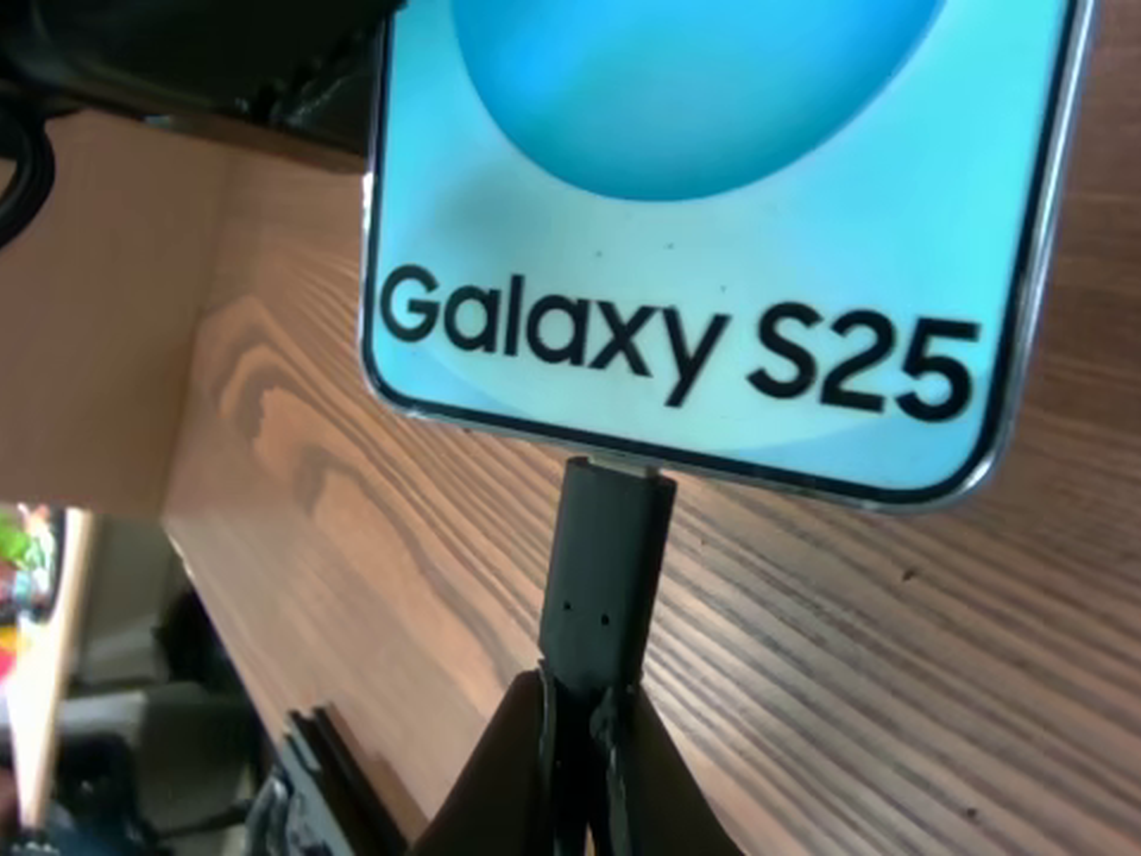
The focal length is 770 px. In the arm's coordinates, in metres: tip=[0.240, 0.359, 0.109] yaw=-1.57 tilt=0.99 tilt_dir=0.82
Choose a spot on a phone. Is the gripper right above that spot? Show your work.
Phone: at (711, 203)
Going straight down, the gripper lands at: (975, 643)
Offset right in the image: about 0.031 m, ignoring height (the point only appears left of the landing spot because of the viewpoint)
Offset up in the image: about 0.051 m
Image right, in the arm's axes = (cos(yaw), sin(yaw)) = (cos(-1.57), sin(-1.57)) = (0.001, -1.000)
Image up, in the arm's axes = (-sin(yaw), cos(yaw)) = (1.000, 0.001)
Move = offset right * image right + offset up * image up = 0.031 * (0.001, -1.000) + 0.051 * (1.000, 0.001) = (0.051, -0.031) m
Goal = tip + move = (0.240, 0.359) + (0.051, -0.031) = (0.291, 0.328) m
Length of the move = sqrt(0.051^2 + (-0.031)^2) = 0.060 m
Lined up (within 0.02 m)? 0.060 >= 0.02, so no
